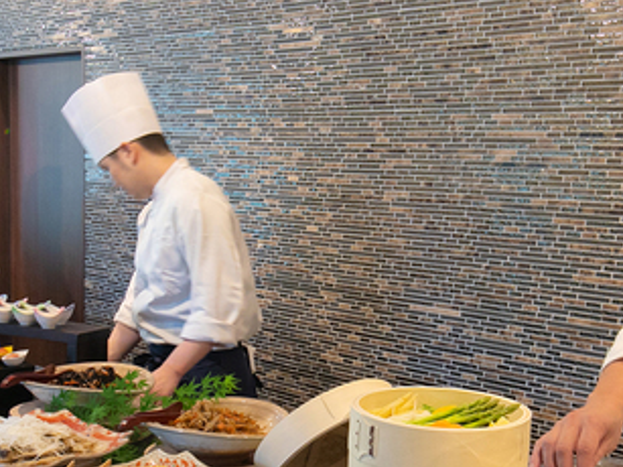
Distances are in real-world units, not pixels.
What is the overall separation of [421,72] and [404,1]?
304 millimetres

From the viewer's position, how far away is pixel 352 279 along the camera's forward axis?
3.76 meters

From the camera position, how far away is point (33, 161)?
5.64 metres

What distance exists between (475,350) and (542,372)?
299 millimetres

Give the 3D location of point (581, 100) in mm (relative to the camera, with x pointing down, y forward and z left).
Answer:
(-459, 2960, -939)

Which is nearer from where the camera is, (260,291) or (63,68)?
(260,291)

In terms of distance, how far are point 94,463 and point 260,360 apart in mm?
2360

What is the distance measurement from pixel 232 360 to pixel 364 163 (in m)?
1.25

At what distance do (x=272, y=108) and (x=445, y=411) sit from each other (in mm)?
2832

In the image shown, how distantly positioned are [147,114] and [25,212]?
3.01 metres

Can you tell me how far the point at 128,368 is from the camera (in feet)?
7.74

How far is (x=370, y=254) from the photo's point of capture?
3684mm

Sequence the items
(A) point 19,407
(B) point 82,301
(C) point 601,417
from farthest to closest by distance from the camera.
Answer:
(B) point 82,301
(A) point 19,407
(C) point 601,417

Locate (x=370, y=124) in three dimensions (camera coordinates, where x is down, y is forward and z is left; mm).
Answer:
(-455, 3663, -254)

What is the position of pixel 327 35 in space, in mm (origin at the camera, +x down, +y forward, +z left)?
(-857, 3819, -77)

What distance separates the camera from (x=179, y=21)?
449 centimetres

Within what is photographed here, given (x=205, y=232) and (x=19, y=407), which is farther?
(x=205, y=232)

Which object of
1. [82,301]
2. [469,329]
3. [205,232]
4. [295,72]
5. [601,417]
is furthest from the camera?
[82,301]

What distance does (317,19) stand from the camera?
3.86 metres

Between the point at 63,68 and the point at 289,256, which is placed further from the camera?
the point at 63,68

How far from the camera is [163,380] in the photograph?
8.11 feet

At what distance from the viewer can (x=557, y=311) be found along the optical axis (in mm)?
3027

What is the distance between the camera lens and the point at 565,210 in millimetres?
3005
